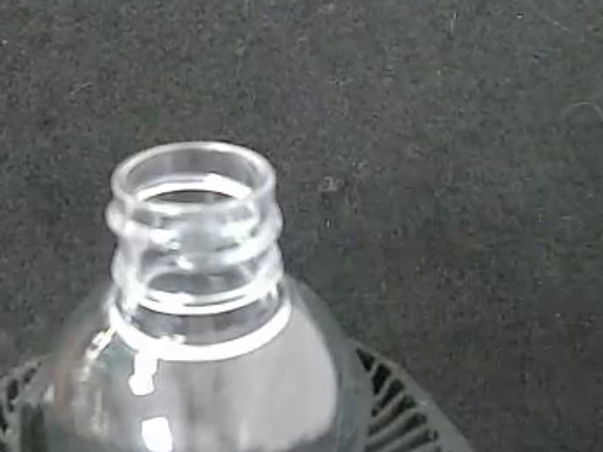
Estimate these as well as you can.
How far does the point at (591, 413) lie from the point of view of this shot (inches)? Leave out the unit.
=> 7.7
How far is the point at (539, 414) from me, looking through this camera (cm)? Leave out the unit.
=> 19.4
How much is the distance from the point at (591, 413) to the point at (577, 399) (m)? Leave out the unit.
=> 0.004
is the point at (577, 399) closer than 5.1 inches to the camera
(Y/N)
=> N
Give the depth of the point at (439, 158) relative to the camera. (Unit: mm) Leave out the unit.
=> 219
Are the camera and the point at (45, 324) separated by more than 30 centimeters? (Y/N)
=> N
